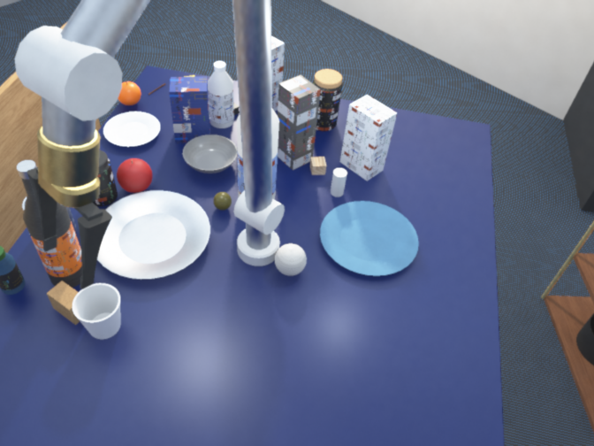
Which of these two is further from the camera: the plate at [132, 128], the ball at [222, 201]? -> The plate, I'd say.
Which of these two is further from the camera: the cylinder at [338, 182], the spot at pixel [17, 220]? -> The spot at pixel [17, 220], I'd say.
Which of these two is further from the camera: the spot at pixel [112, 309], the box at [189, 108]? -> The box at [189, 108], I'd say.
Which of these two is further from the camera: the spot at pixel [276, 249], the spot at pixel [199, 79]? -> The spot at pixel [199, 79], I'd say.
